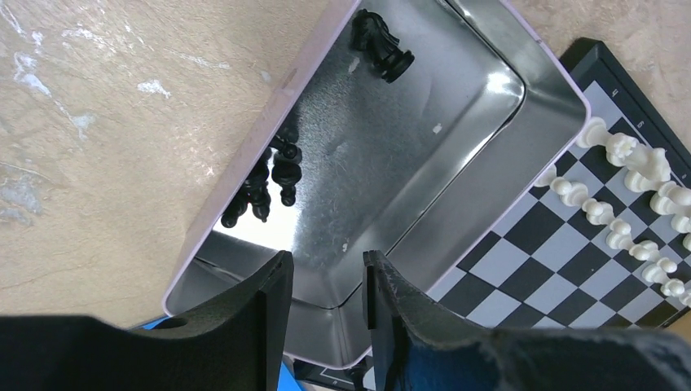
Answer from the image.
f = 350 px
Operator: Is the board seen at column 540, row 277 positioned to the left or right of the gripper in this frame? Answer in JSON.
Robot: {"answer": "right"}
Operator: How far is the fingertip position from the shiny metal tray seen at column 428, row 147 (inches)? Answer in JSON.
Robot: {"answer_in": 3.5}
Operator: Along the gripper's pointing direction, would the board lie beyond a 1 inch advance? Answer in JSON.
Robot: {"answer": true}
